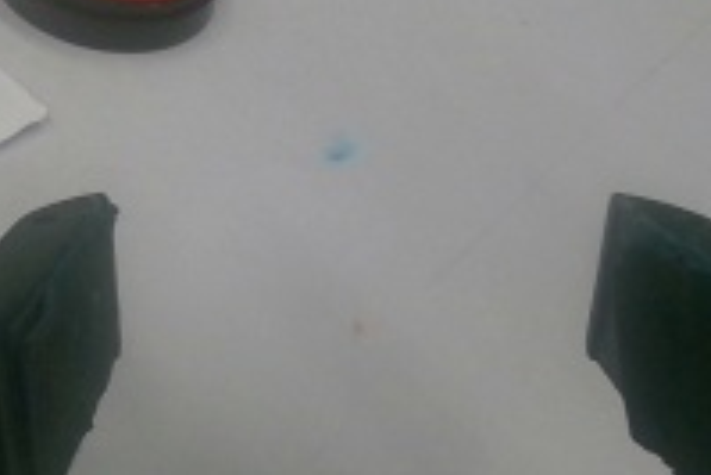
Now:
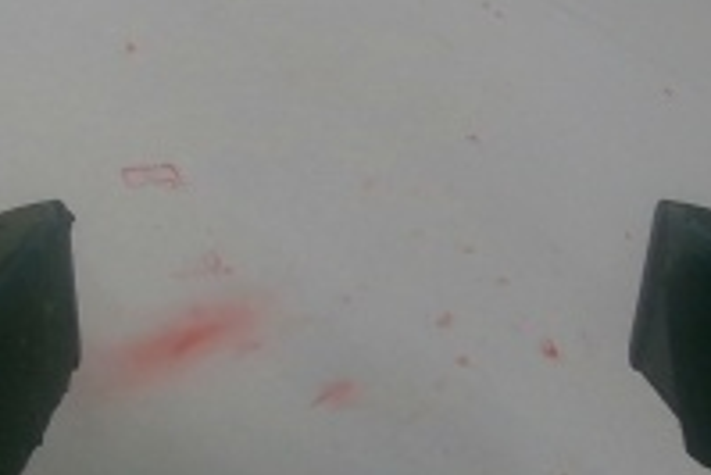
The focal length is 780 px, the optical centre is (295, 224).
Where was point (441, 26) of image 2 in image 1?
hidden
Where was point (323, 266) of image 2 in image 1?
out of view
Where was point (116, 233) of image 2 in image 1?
out of view
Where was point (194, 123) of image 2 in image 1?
[424, 434]
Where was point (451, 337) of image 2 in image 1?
out of view
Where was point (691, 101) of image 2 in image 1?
out of view
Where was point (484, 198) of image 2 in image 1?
out of view
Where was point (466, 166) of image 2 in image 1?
out of view
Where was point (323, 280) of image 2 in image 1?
out of view
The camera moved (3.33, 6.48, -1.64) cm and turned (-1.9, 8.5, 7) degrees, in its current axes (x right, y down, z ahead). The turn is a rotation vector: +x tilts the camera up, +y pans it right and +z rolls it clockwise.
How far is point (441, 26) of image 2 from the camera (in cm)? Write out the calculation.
Match in image 1: hidden, so can't triangulate
Depth by eye ~ 26.5 cm
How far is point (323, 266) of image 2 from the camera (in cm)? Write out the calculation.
Match in image 1: out of view, so can't triangulate
Depth by eye ~ 17.8 cm
